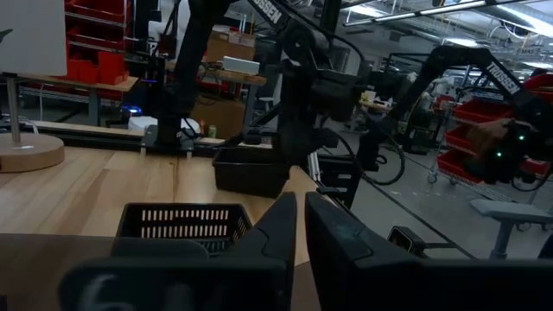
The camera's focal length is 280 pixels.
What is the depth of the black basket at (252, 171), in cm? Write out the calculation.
Actual size ~ 15.6 cm
Opposite edges: (213, 165), (288, 175)
Size in the image = sqrt((288 - 213)**2 + (175 - 165)**2) = 76 px
Depth = focal length * actual size / size in the image = 280 * 15.6 / 76 = 57.5 cm
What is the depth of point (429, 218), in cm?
238.0
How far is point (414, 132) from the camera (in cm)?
388.6
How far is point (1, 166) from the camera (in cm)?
48.5
